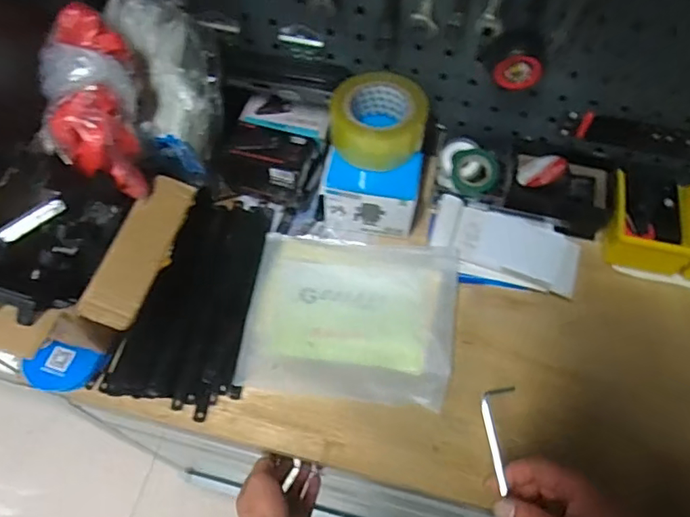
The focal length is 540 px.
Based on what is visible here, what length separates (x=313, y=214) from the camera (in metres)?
0.759

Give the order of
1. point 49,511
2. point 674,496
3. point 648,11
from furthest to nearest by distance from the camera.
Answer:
point 49,511
point 674,496
point 648,11

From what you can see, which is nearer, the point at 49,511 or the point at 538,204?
the point at 538,204

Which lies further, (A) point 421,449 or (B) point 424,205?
(B) point 424,205

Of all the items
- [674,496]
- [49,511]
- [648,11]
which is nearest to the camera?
[648,11]

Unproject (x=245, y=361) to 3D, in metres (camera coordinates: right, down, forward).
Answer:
(-0.121, 0.124, 0.652)

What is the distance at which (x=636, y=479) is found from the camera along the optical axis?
0.662 metres

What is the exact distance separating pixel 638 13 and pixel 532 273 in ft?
1.016

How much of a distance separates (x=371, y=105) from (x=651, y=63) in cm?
32.4

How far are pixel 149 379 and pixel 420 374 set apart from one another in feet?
1.053

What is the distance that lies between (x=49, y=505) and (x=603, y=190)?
1462mm

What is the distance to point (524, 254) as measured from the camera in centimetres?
69.9

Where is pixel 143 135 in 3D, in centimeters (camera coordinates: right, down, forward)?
(-22.8, -14.0, 60.8)

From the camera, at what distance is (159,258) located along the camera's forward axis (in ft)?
1.938

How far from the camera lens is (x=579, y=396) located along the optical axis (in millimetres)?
694

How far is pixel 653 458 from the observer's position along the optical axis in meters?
0.662

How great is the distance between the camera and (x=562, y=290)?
2.265 feet

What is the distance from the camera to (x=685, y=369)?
667 mm

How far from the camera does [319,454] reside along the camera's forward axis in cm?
61.2

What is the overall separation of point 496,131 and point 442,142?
0.241ft

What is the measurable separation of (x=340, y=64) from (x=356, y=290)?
29.5cm

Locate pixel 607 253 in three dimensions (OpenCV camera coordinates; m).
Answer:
(0.352, -0.007, 0.729)

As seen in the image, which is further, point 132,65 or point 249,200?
point 249,200
